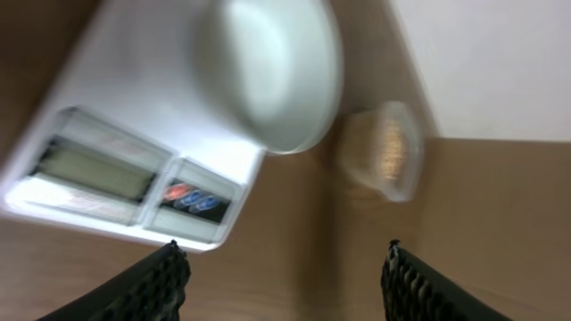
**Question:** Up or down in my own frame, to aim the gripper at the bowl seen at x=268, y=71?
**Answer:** up

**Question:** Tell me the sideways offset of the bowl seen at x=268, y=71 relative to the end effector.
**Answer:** left by 16 mm

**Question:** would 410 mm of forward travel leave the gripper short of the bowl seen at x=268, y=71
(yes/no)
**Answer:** no

